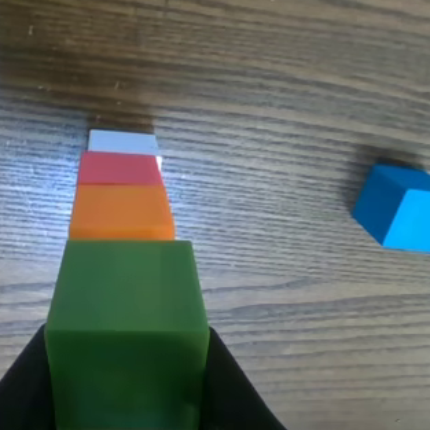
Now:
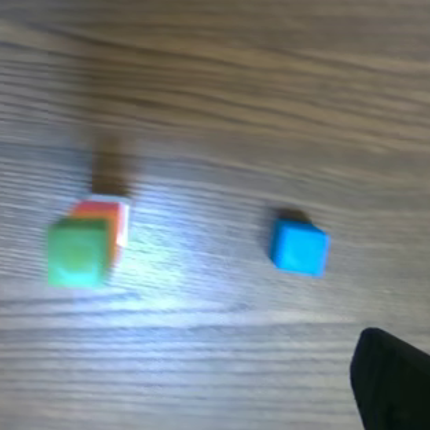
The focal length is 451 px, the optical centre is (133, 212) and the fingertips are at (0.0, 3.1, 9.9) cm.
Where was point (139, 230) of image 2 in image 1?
[167, 182]
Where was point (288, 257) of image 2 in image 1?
[403, 228]
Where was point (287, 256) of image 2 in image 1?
[403, 227]
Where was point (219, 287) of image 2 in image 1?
[274, 257]
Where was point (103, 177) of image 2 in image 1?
[108, 101]
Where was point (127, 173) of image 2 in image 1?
[149, 95]
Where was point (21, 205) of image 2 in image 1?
out of view
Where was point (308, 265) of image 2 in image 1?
out of view
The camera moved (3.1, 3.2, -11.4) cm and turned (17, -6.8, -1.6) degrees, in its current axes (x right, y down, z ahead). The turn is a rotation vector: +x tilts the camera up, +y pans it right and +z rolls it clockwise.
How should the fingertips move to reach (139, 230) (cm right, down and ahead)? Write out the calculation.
In image 1: (167, 182)
Lens distortion: small
Without the rotation = (167, 182) rotated by (-17, 6.8, 1.6) degrees = (222, 320)
Parallax in y = 320 - 230 = 90 px
Pixels from centre = 320 - 212 = 108 px
Depth = (focal length · move down - pixels from centre · move ahead) / parallax = (451 · 3.2 - 108 · (-11.4)) / 90 = (1443.2 - (-1231.2)) / 90 = 2674.4 / 90 = 29.7 cm
Right of the camera = (x - centre x) · depth / focal length = (139 - 133) · 29.7 / 451 = 0.4 cm
Down from the camera = (y - centre y) · depth / focal length = (230 - 212) · 29.7 / 451 = 1.2 cm
Offset = (right, down, depth) - fingertips = (0.4, 1.2, 29.7) - (0.0, 3.1, 9.9) = (0.4, -1.9, 19.8) cm
Between the fingers? no
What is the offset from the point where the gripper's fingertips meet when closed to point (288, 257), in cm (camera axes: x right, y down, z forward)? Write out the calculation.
In image 1: (403, 228)
Lens distortion: small
Without the rotation = (403, 228) rotated by (-17, 6.8, 1.6) degrees = (500, 385)
Parallax in x = 500 - 288 = 212 px
Pixels from centre = 500 - 133 = 367 px
Depth = (focal length · move right - pixels from centre · move ahead) / parallax = (451 · 3.1 - 367 · (-11.4)) / 212 = (1398.1 - (-4183.8)) / 212 = 5581.9 / 212 = 26.3 cm
Right of the camera = (x - centre x) · depth / focal length = (288 - 133) · 26.3 / 451 = 9.0 cm
Down from the camera = (y - centre y) · depth / focal length = (257 - 212) · 26.3 / 451 = 2.6 cm
Offset = (right, down, depth) - fingertips = (9.0, 2.6, 26.3) - (0.0, 3.1, 9.9) = (9.0, -0.5, 16.4) cm
Between the fingers? no
